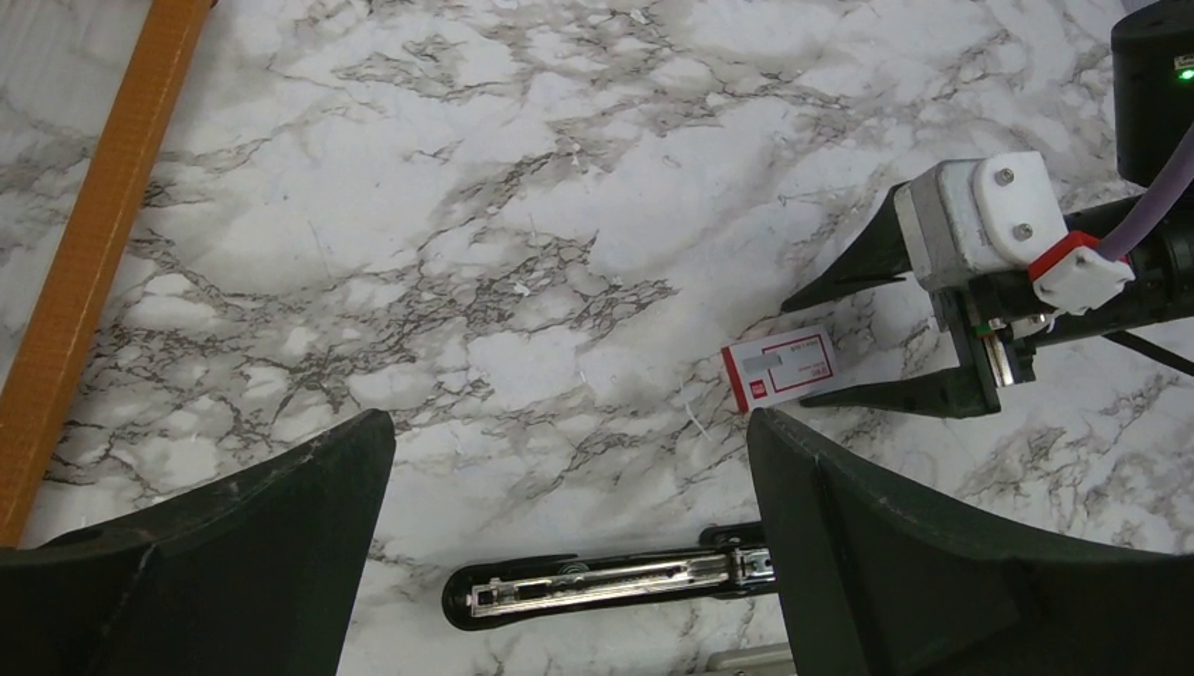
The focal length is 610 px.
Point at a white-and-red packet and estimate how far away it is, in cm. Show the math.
Pixel: (782, 366)
Endpoints: (773, 335), (790, 398)
Span in pixels = √((790 − 773)² + (398 − 335)²) = 65 px
Actual span ≈ 3.8 cm
Distance = focal length × actual span ÷ span in pixels = 610 × 3.8 ÷ 65 = 35.7 cm
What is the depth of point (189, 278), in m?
0.281
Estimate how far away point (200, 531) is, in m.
0.075
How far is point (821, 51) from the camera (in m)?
0.436
